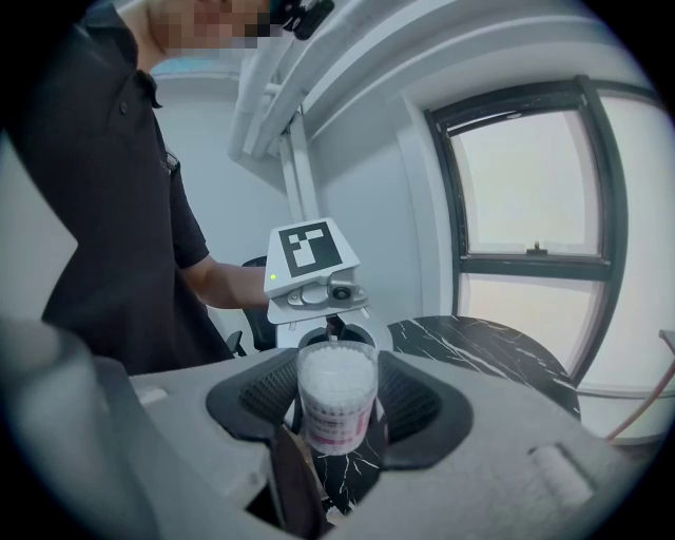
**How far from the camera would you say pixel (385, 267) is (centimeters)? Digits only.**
85.1

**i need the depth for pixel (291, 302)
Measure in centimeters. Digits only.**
14.8

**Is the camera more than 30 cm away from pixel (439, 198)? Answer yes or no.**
Yes

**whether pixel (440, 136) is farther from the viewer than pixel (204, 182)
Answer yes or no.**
No

